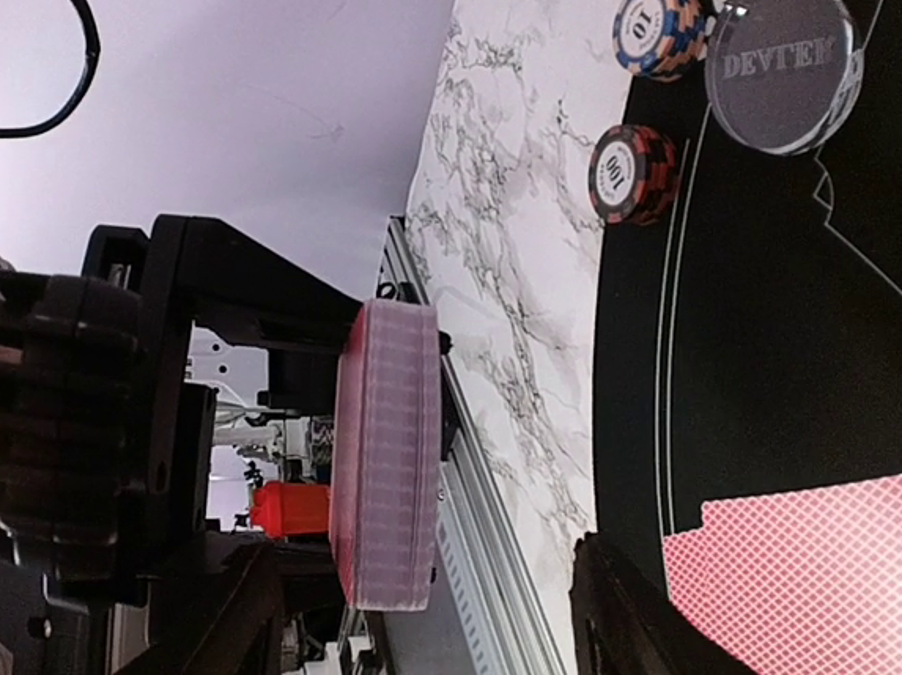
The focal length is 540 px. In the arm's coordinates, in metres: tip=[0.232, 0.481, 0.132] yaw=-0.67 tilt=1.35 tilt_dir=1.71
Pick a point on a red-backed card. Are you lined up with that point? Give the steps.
Red-backed card: pixel (822, 573)
Spot straight below the gripper: (428, 568)
Gap right in the picture ≈ 0.008 m
Gap up in the picture ≈ -0.024 m
Picture right, in the arm's axes = (cos(yaw), sin(yaw)) = (cos(-0.67), sin(-0.67)) = (0.784, -0.621)
Picture up, in the arm's axes = (-sin(yaw), cos(yaw)) = (0.621, 0.784)
Move = gap right × picture right + gap up × picture up = 0.008 × (0.784, -0.621) + (-0.024) × (0.621, 0.784) = (-0.009, -0.024) m
New position = tip + move = (0.232, 0.481) + (-0.009, -0.024) = (0.223, 0.457) m
Distance to move = √((-0.009)² + (-0.024)²) = 0.026 m
Lined up (within 0.02 m)? 0.026 ≥ 0.02, so no
